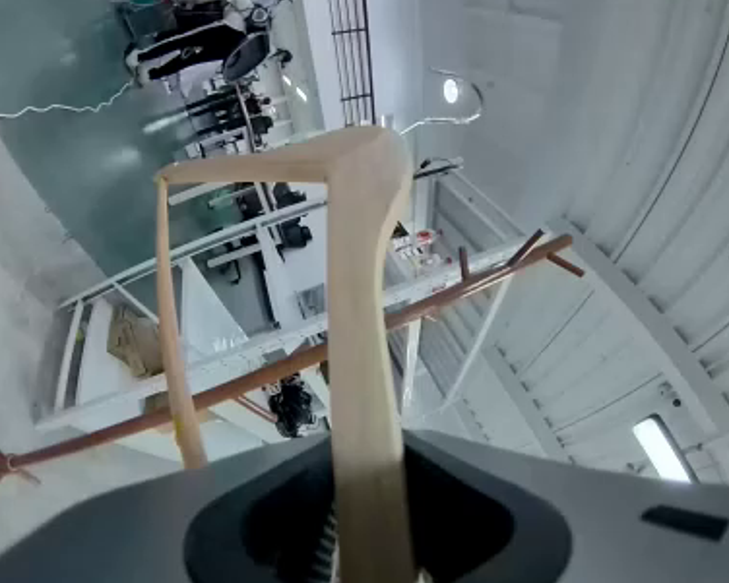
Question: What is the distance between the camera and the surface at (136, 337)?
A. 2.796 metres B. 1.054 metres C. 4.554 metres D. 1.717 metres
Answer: B. 1.054 metres

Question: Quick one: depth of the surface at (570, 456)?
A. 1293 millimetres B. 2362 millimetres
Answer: B. 2362 millimetres

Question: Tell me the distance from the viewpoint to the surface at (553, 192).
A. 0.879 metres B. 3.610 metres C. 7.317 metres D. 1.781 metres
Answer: D. 1.781 metres

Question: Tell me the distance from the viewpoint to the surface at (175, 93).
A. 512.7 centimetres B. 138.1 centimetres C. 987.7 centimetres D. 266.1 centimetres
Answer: D. 266.1 centimetres

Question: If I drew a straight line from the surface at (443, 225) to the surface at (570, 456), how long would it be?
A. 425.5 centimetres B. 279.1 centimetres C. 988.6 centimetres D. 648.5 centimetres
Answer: B. 279.1 centimetres

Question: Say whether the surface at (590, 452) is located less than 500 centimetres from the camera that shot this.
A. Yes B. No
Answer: A. Yes

